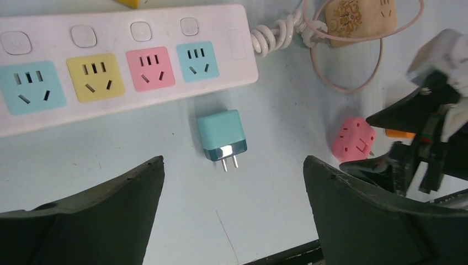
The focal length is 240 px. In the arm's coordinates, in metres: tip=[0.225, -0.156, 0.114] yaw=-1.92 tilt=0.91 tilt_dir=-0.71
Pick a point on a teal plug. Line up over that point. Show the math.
Teal plug: pixel (222, 135)
Going straight down, the gripper lands at: (191, 147)
Offset right in the picture ≈ 0.024 m
Offset up in the picture ≈ 0.013 m
Picture right, in the arm's axes = (cos(yaw), sin(yaw)) = (cos(-1.92), sin(-1.92)) = (-0.342, -0.940)
Picture up, in the arm's axes = (-sin(yaw), cos(yaw)) = (0.940, -0.342)
Move = offset right * picture right + offset up * picture up = 0.024 * (-0.342, -0.940) + 0.013 * (0.940, -0.342) = (0.004, -0.027) m
New position = tip + move = (0.225, -0.156) + (0.004, -0.027) = (0.229, -0.183) m
Length of the move = sqrt(0.004^2 + (-0.027)^2) = 0.027 m
Lined up to begin with (within 0.02 m)? 0.027 >= 0.02, so no
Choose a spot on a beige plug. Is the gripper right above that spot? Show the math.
Beige plug: pixel (359, 16)
Going straight down, the gripper lands at: (191, 147)
Offset right in the picture ≈ 0.182 m
Offset up in the picture ≈ 0.146 m
Picture right, in the arm's axes = (cos(yaw), sin(yaw)) = (cos(-1.92), sin(-1.92)) = (-0.342, -0.940)
Picture up, in the arm's axes = (-sin(yaw), cos(yaw)) = (0.940, -0.342)
Move = offset right * picture right + offset up * picture up = 0.182 * (-0.342, -0.940) + 0.146 * (0.940, -0.342) = (0.075, -0.221) m
New position = tip + move = (0.225, -0.156) + (0.075, -0.221) = (0.300, -0.377) m
Length of the move = sqrt(0.075^2 + (-0.221)^2) = 0.233 m
Lined up (within 0.02 m)? 0.233 >= 0.02, so no
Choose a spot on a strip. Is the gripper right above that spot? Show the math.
Strip: pixel (127, 61)
Going straight down, the gripper lands at: (191, 147)
Offset right in the picture ≈ -0.060 m
Offset up in the picture ≈ 0.075 m
Picture right, in the arm's axes = (cos(yaw), sin(yaw)) = (cos(-1.92), sin(-1.92)) = (-0.342, -0.940)
Picture up, in the arm's axes = (-sin(yaw), cos(yaw)) = (0.940, -0.342)
Move = offset right * picture right + offset up * picture up = -0.060 * (-0.342, -0.940) + 0.075 * (0.940, -0.342) = (0.091, 0.031) m
New position = tip + move = (0.225, -0.156) + (0.091, 0.031) = (0.316, -0.125) m
Length of the move = sqrt(0.091^2 + 0.031^2) = 0.096 m
Lined up (within 0.02 m)? 0.096 >= 0.02, so no
